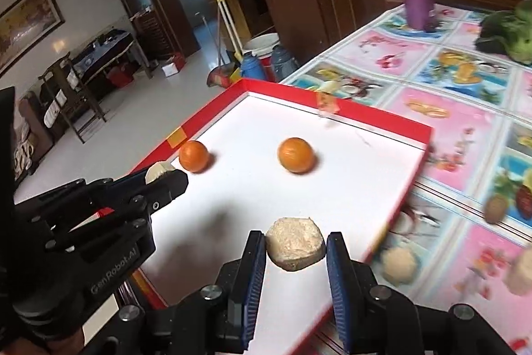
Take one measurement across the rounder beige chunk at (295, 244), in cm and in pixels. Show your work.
True size: about 2.3 cm
Edges: (292, 217), (298, 270)
Apparent size = sqrt((298 - 292)^2 + (270 - 217)^2) = 53 px
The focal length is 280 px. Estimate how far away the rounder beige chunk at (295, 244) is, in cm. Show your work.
Depth = focal length * true size / apparent size = 280 * 2.3 / 53 = 12.2 cm
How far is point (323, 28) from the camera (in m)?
1.400
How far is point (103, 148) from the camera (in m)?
2.154
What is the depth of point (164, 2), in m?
2.764
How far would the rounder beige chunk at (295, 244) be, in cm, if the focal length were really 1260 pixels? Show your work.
Depth = focal length * true size / apparent size = 1260 * 2.3 / 53 = 54.7 cm
